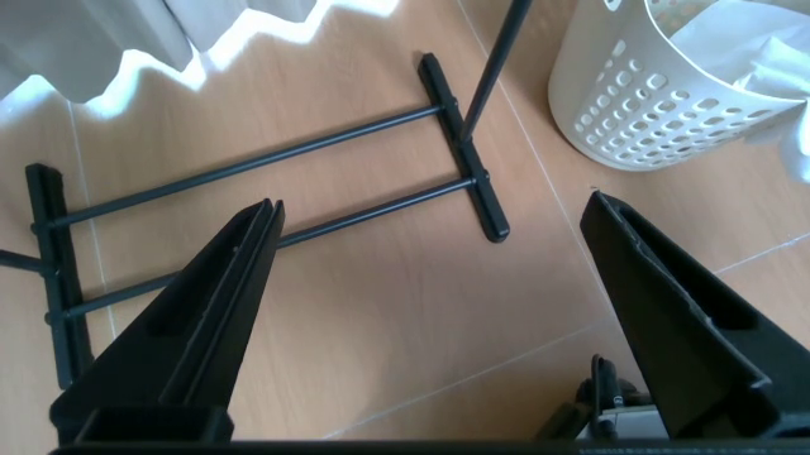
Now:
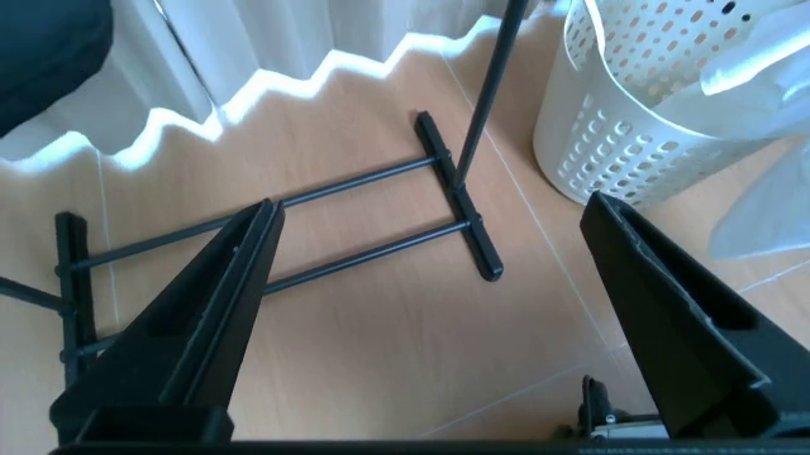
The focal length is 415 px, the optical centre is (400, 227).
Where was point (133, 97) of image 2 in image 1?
[102, 37]
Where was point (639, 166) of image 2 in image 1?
[669, 124]
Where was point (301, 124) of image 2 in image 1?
[293, 66]
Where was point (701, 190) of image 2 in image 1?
[726, 147]
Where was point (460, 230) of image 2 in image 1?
[465, 188]
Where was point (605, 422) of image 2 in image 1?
[613, 405]
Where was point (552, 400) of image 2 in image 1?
[554, 365]
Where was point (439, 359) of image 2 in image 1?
[441, 323]
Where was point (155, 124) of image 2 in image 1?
[129, 67]
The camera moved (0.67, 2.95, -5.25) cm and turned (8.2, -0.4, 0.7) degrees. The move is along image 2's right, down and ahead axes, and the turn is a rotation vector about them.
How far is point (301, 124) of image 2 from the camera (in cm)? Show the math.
Match in image 1: (293, 66)
Lens distortion: small
Corrected for the turn = (293, 66) rotated by (-8.2, 0.4, -0.7) degrees = (299, 133)
Shift in y = 133 - 124 = 9 px, too small to triangulate
Depth by eye: about 91.3 cm
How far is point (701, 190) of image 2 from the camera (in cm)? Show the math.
Match in image 1: (726, 147)
Lens distortion: small
Corrected for the turn = (726, 147) rotated by (-8.2, 0.4, -0.7) degrees = (724, 203)
Shift in x = 724 - 701 = 23 px
Pixels from centre = 724 - 400 = 324 px
Depth = (focal length * move right - pixels from centre * move ahead) / shift = (415 * 0.67 - 324 * (-5.25)) / 23 = (278.05 - (-1701)) / 23 = 1979.05 / 23 = 86.0 cm
